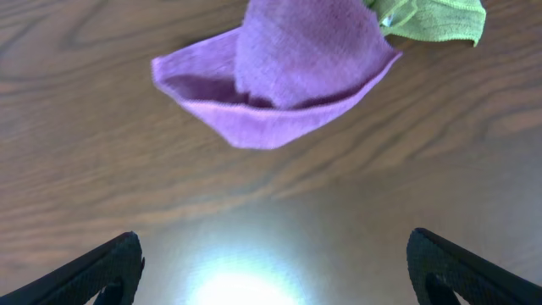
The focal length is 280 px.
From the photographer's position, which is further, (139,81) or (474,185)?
(139,81)

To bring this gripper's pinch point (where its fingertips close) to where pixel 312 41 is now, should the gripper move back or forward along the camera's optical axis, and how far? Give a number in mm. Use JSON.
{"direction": "forward", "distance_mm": 140}

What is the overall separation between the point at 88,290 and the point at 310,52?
0.727 feet

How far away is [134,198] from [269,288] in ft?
0.606

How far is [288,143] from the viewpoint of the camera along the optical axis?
0.967 feet

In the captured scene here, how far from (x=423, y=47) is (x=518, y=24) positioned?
0.088 meters

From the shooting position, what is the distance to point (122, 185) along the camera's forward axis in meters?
0.319

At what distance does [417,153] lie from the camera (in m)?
0.278

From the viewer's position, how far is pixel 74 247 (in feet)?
1.076

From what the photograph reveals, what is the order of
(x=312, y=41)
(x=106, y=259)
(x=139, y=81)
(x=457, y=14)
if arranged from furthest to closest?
(x=139, y=81) > (x=457, y=14) > (x=312, y=41) > (x=106, y=259)

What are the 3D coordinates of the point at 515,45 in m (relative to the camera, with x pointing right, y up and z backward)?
(0.241, 0.103, -0.266)

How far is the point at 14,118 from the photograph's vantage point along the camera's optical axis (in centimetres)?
33.7

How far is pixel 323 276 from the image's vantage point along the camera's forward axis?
0.956ft

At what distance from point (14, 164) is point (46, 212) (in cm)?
7.2

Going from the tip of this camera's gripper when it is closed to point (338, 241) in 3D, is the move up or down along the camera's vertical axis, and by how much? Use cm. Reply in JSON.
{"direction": "down", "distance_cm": 6.0}

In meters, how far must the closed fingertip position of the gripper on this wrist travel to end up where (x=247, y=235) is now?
0.216

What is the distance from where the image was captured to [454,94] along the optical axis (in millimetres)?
273

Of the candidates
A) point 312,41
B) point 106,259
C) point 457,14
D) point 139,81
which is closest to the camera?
point 106,259

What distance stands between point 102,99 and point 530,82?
0.453m

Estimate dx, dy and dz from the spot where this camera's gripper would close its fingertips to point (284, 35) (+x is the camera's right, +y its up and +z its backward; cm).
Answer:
(1.4, 13.5, -14.1)

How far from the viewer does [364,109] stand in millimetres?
284

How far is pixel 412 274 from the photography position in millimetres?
88

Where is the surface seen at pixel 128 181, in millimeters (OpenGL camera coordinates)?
(-163, -35, -318)

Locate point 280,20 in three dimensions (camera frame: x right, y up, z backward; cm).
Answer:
(1.1, 11.2, -23.6)

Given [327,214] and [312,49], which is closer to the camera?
[312,49]

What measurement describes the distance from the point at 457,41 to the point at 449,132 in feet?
0.298

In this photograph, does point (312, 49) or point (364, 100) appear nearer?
point (312, 49)
